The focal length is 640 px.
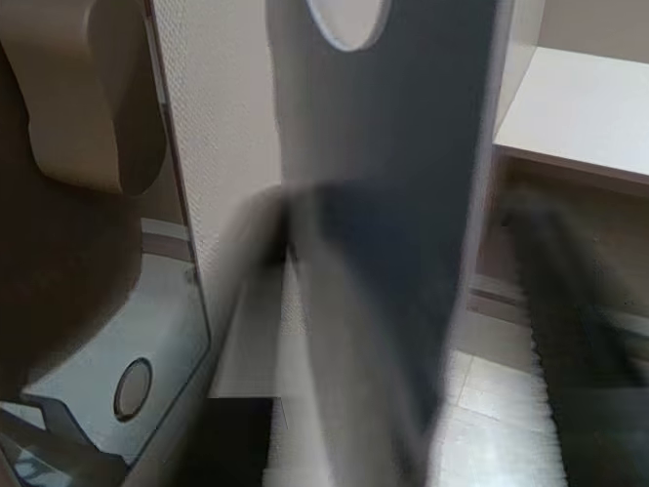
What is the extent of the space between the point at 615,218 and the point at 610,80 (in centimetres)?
36.3

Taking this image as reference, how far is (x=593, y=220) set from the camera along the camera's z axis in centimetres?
143.0

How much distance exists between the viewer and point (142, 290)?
0.154 metres

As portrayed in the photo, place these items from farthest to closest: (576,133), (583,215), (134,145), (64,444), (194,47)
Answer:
1. (583,215)
2. (576,133)
3. (194,47)
4. (64,444)
5. (134,145)

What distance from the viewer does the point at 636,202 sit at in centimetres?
146.7

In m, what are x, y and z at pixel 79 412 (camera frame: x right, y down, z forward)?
(-0.053, 0.036, 0.141)

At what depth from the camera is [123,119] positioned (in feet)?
0.337

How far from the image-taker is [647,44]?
121.7 centimetres

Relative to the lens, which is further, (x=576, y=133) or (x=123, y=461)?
(x=576, y=133)

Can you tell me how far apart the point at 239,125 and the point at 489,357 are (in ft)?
3.664

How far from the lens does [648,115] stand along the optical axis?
1.126 metres

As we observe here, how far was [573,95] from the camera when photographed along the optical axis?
117.8 centimetres

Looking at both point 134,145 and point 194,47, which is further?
point 194,47

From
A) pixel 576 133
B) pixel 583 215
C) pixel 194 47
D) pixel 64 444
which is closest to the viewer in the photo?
pixel 64 444

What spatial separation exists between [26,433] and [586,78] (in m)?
1.282

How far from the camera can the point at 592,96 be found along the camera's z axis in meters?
1.175

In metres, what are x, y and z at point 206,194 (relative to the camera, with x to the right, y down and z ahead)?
(-0.043, -0.018, 0.232)

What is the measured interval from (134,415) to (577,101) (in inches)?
46.21

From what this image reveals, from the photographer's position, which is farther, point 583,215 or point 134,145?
point 583,215

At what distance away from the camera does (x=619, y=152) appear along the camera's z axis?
1062 millimetres

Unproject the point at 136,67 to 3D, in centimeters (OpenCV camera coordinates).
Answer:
(-3.0, -2.9, 10.3)

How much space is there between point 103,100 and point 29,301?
0.043 meters

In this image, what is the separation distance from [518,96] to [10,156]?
1.182 m
